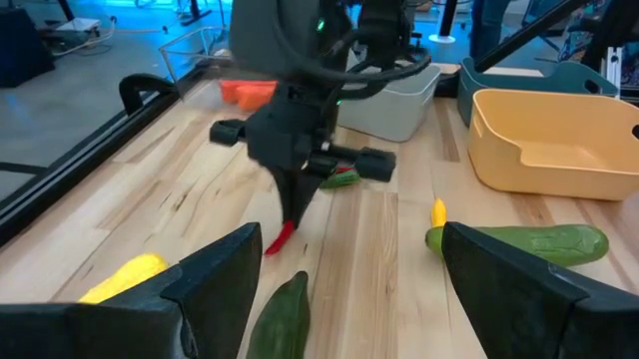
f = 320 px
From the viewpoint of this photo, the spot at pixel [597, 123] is 44 cm away.
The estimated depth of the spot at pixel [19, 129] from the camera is 213 cm.
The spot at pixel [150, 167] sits 44 cm from the camera.
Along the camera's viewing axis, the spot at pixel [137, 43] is 351 cm out.
